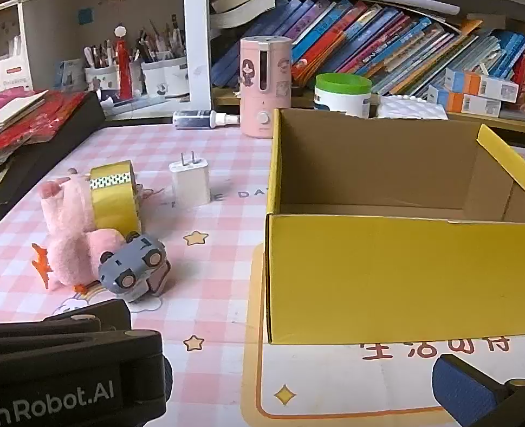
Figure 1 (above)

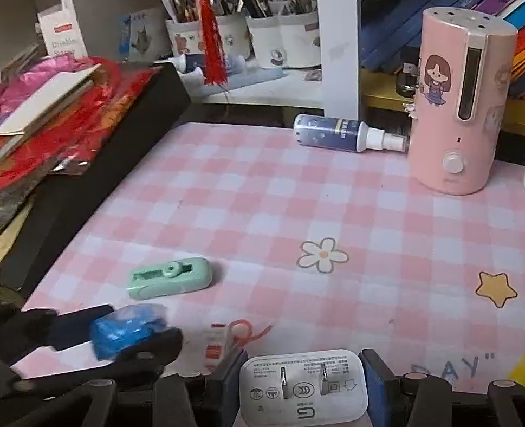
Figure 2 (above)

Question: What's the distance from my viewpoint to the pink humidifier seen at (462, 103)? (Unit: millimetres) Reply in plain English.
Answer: The image puts the pink humidifier seen at (462, 103) at a depth of 294 millimetres.

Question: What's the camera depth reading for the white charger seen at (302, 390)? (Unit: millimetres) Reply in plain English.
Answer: The distance between the lens and the white charger seen at (302, 390) is 110 millimetres.

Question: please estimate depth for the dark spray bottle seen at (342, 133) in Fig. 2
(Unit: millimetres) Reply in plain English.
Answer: Relative to the camera, the dark spray bottle seen at (342, 133) in Fig. 2 sits at a depth of 410 millimetres.

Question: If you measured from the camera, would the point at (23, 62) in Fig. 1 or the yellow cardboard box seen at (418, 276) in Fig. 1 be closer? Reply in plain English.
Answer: Of the point at (23, 62) in Fig. 1 and the yellow cardboard box seen at (418, 276) in Fig. 1, the shallower in depth is the yellow cardboard box seen at (418, 276) in Fig. 1.

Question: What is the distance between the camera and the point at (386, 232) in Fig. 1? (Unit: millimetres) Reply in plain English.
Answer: The camera sees the point at (386, 232) in Fig. 1 at a depth of 242 millimetres.

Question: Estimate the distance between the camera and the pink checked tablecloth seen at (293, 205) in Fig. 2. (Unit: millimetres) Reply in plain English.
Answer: Along the camera's viewing axis, the pink checked tablecloth seen at (293, 205) in Fig. 2 is 371 millimetres out.

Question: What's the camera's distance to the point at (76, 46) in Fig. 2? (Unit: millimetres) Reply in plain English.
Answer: The distance between the lens and the point at (76, 46) in Fig. 2 is 604 millimetres.

